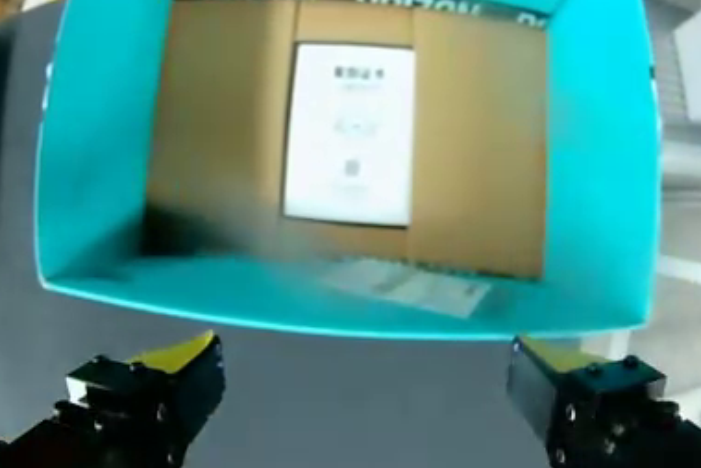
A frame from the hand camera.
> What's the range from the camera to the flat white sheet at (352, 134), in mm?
About 344 millimetres from the camera.
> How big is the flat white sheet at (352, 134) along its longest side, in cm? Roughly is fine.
Roughly 16 centimetres at its longest.
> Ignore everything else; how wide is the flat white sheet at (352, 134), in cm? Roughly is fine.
Looks like 11 centimetres.
